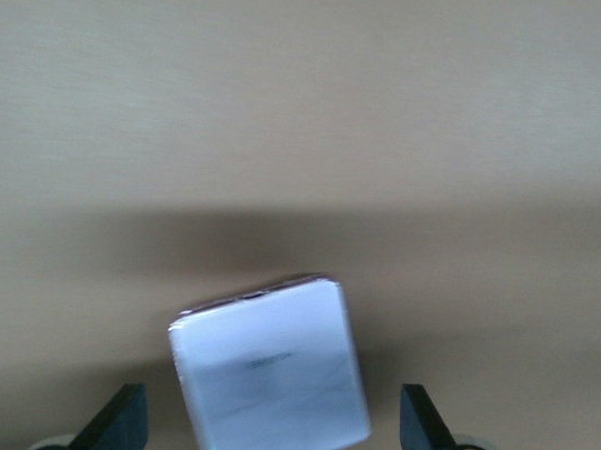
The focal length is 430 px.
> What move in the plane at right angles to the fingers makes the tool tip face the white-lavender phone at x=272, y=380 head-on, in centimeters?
Translate 0.0cm left and 0.6cm up.
